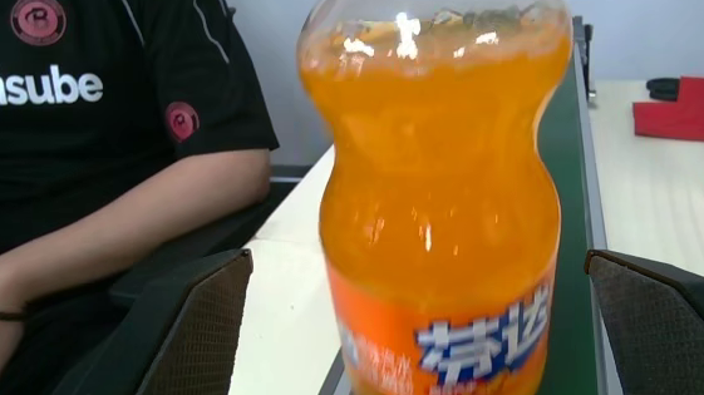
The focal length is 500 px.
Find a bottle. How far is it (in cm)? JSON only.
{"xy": [439, 344], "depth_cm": 11.8}
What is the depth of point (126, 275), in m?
0.495
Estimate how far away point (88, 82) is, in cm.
55.9
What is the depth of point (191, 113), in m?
0.571
